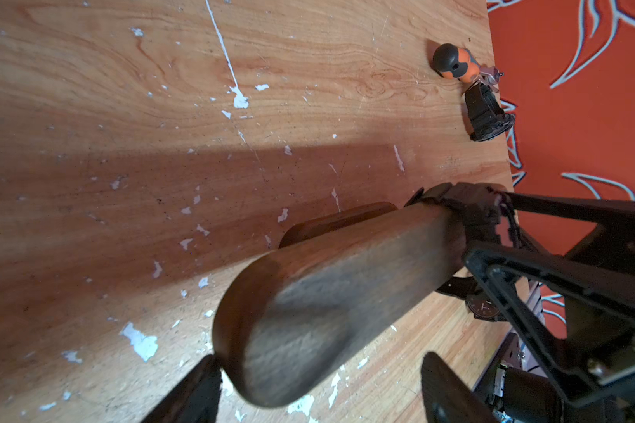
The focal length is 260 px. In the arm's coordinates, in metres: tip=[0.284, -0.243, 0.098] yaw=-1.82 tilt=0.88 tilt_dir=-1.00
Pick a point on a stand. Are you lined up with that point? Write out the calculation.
Stand: pixel (344, 283)
Where the gripper would land if lowered vertically: (319, 365)
Gap right in the picture: about 0.006 m
Gap up in the picture: about 0.028 m
Picture right, in the arm's axes = (cos(yaw), sin(yaw)) = (cos(-1.82), sin(-1.82)) = (-0.247, -0.969)
Picture up, in the arm's axes = (-sin(yaw), cos(yaw)) = (0.969, -0.247)
Move = gap right * picture right + gap up * picture up = 0.006 * (-0.247, -0.969) + 0.028 * (0.969, -0.247) = (0.026, -0.013) m
Goal = tip + move = (0.284, -0.243) + (0.026, -0.013) = (0.310, -0.256) m
Length of the move = sqrt(0.026^2 + (-0.013)^2) = 0.029 m
Lined up (within 0.02 m)? 0.029 >= 0.02, so no
